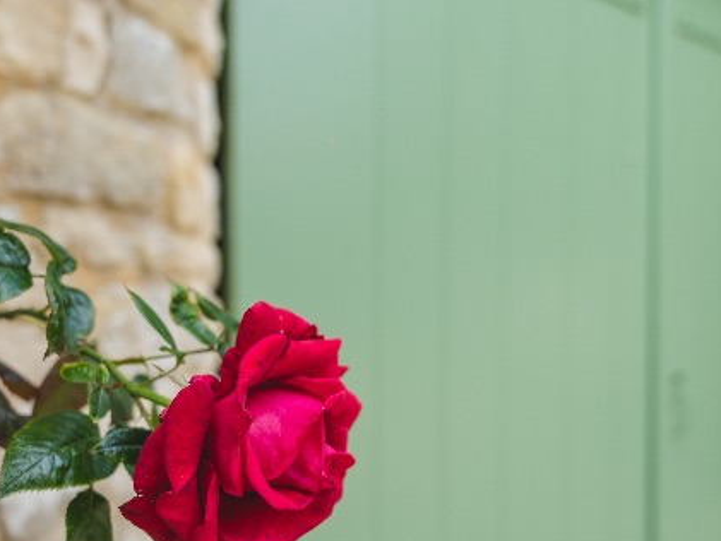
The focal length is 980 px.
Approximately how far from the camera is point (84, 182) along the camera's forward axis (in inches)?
58.5

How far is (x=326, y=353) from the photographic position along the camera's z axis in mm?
700

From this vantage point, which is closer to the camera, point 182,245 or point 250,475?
point 250,475

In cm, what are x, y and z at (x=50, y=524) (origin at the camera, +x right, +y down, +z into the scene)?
(-42, 35, 141)

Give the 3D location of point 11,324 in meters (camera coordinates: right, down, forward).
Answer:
(-0.46, 0.08, 1.40)

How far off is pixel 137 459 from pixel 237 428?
0.50 ft

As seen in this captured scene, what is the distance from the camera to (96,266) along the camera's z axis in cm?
150

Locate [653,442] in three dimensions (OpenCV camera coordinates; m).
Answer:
(0.84, 0.49, 2.71)

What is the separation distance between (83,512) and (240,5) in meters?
1.31

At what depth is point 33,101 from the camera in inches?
56.4

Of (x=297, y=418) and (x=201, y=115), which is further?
(x=201, y=115)

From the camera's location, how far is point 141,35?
5.20 feet

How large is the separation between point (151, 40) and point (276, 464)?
1.12 m

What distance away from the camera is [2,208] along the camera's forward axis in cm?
139

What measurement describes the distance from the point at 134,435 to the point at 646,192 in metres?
2.24

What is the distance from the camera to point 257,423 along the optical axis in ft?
2.08

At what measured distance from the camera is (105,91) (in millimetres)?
1525

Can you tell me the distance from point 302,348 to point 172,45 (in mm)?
1069

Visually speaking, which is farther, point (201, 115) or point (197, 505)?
point (201, 115)

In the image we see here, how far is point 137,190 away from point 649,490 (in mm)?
1790

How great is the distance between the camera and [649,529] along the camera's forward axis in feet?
8.88
